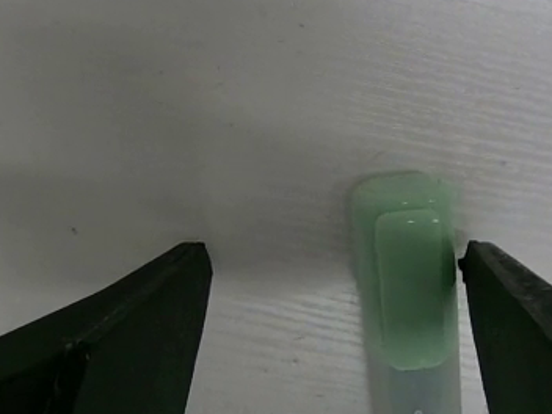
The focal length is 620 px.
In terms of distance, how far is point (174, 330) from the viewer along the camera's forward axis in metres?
0.120

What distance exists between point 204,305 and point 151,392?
0.037 m

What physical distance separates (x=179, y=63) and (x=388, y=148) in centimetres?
5.1

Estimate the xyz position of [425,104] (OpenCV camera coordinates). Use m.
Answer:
(0.035, -0.024, 0.139)

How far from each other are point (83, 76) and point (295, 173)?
2.03 inches

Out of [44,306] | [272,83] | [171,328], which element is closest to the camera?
[171,328]

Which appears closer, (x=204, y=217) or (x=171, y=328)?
(x=171, y=328)

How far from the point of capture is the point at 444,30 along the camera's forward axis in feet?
0.436

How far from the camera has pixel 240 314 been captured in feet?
0.523

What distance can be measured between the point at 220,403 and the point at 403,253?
67 mm

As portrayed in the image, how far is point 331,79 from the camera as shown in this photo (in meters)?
0.138

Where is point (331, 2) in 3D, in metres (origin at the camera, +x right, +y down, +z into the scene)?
(0.012, -0.045, 0.132)

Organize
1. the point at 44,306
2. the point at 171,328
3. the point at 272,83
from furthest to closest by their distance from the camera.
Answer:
the point at 44,306, the point at 272,83, the point at 171,328

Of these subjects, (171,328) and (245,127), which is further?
(245,127)

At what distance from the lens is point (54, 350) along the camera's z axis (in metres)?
0.086

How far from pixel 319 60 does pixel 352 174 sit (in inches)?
1.10

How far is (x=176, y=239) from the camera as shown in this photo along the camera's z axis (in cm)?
15.3

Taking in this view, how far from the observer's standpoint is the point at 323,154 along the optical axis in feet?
0.472

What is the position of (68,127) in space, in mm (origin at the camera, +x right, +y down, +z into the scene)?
(-46, -18, 145)

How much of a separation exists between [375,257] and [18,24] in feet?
0.308

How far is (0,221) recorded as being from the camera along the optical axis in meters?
0.154

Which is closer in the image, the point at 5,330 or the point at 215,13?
the point at 215,13

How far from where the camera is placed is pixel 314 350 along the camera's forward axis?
0.531 ft
